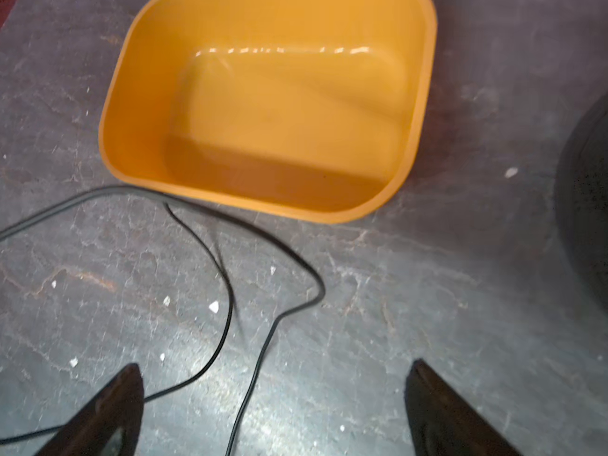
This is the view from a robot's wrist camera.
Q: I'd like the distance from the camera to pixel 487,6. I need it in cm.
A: 24.9
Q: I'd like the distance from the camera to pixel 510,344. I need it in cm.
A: 21.9
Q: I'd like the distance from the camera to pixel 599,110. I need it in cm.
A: 22.5
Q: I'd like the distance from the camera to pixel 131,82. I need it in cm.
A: 25.6
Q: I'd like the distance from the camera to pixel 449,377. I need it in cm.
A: 22.4
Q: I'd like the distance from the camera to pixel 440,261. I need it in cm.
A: 23.4
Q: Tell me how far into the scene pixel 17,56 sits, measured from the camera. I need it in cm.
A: 38.2
